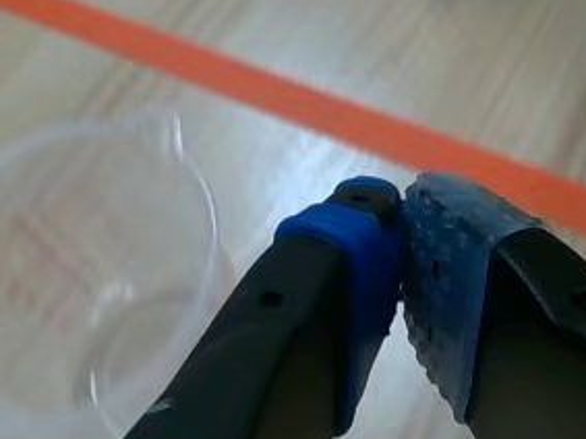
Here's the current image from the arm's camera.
Find the distance between pixel x=473, y=210 and the camera. Measure in mm. Use a full sentence.
The camera is separated from pixel x=473, y=210 by 112 mm.
Find the depth of the empty cup at x=52, y=288. Measure in mm. Use a full sentence.
The empty cup at x=52, y=288 lies at roughly 328 mm from the camera.
Pixel x=454, y=319 vs pixel x=406, y=96, which is nearer the lens? Use a full sentence.
Pixel x=454, y=319 and pixel x=406, y=96 differ in depth, and the closer of them is pixel x=454, y=319.
